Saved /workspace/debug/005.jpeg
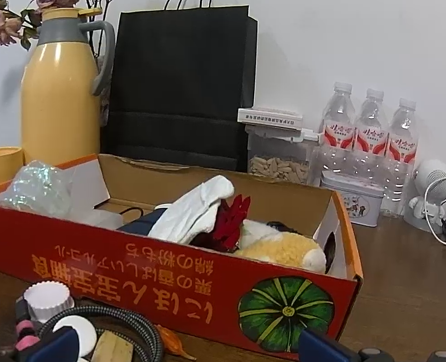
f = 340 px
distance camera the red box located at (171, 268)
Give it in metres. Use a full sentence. The z-distance from the camera to the red box located at (171, 268) is 0.202 meters.
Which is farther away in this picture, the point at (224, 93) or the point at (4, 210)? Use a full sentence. Between the point at (224, 93) and the point at (4, 210), the greater distance from the camera belongs to the point at (224, 93).
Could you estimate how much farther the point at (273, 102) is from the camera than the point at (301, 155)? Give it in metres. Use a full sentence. The front-to-back separation from the point at (301, 155) back to the point at (273, 102) is 0.127 meters.
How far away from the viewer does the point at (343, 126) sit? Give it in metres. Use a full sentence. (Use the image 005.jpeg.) The point at (343, 126) lies at roughly 0.573 meters from the camera.
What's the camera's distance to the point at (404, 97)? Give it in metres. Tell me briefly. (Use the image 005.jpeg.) The depth of the point at (404, 97) is 0.576 meters.
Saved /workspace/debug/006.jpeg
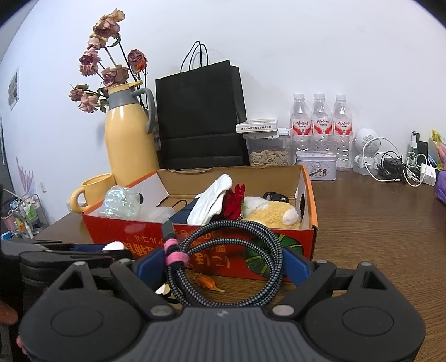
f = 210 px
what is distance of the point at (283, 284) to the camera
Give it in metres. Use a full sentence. Looking through the camera, the point at (283, 284) is about 0.204 meters away.
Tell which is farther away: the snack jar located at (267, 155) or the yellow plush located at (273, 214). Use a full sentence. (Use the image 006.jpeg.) Between the snack jar located at (267, 155) and the yellow plush located at (273, 214), the greater distance from the camera belongs to the snack jar.
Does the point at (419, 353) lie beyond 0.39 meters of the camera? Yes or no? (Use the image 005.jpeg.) No
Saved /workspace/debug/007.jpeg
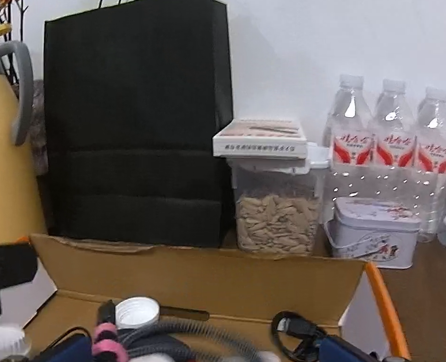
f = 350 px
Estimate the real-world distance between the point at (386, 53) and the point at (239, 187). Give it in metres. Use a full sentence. The point at (386, 53) and the point at (239, 187) are 0.298 meters apart.
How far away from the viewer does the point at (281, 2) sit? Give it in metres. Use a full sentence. The point at (281, 2) lies at roughly 0.459 meters from the camera.
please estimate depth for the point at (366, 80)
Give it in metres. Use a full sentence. The point at (366, 80) appears at a camera distance of 0.466 meters.
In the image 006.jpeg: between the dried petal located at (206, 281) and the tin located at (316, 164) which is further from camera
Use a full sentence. Of the dried petal located at (206, 281) and the tin located at (316, 164), the one sitting further away is the tin.
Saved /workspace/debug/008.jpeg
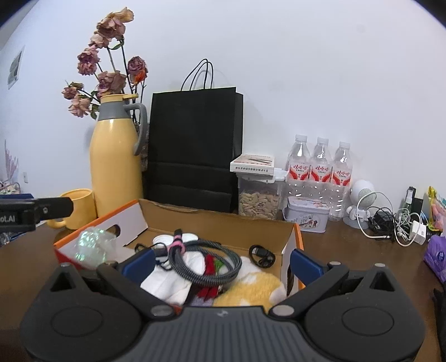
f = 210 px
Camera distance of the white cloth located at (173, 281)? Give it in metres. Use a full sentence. From the viewpoint of this photo, the white cloth located at (173, 281) is 0.215 meters away.
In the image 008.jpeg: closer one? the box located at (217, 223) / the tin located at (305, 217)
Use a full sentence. For the box located at (217, 223) versus the tin located at (305, 217), closer to the camera is the box.
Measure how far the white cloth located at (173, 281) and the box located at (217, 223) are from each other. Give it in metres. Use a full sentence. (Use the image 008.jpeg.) A string stretched from the white cloth located at (173, 281) to the box located at (217, 223) would measure 0.183 meters.
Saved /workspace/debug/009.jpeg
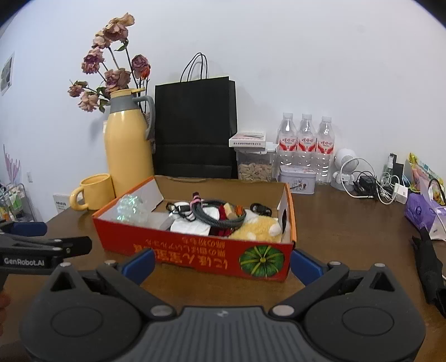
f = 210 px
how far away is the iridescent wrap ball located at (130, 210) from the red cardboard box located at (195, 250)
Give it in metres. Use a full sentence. Between the red cardboard box located at (195, 250) and the iridescent wrap ball located at (130, 210), the distance is 0.123 meters.
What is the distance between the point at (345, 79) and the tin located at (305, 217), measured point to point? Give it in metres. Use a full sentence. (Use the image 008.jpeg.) distance from the point at (345, 79) to the tin located at (305, 217) is roughly 0.422 meters
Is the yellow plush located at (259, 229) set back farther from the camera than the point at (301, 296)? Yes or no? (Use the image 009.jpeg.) Yes
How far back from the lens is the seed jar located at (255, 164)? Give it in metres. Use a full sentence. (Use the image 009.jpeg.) The z-distance from the camera to the seed jar located at (255, 164) is 0.576 meters.
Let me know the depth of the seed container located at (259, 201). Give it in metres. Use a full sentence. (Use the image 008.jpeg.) The seed container located at (259, 201) is at a depth of 0.490 meters.
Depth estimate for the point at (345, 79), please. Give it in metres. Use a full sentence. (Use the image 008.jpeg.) In camera coordinates, the point at (345, 79) has a depth of 0.445 meters.
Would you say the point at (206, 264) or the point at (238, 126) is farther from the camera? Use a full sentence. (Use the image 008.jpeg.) Out of the point at (206, 264) and the point at (238, 126), the one further from the camera is the point at (238, 126).
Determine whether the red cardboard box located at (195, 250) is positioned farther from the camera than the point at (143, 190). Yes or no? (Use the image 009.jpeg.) No
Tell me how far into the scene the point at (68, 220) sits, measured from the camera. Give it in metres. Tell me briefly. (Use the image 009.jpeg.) The scene depth at the point at (68, 220) is 0.436 meters.
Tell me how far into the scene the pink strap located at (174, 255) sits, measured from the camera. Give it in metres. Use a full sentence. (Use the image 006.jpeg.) The image puts the pink strap located at (174, 255) at a depth of 0.130 meters.
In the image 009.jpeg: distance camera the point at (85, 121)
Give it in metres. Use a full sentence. The image puts the point at (85, 121) at a depth of 0.783 meters.
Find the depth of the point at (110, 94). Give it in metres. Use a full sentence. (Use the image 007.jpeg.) The z-distance from the camera to the point at (110, 94) is 0.430 meters.
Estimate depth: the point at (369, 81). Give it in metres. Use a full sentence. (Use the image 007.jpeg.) Relative to the camera, the point at (369, 81) sits at a depth of 0.465 meters.
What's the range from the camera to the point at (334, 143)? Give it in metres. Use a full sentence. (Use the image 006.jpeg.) Seen from the camera, the point at (334, 143) lies at a depth of 0.513 meters.
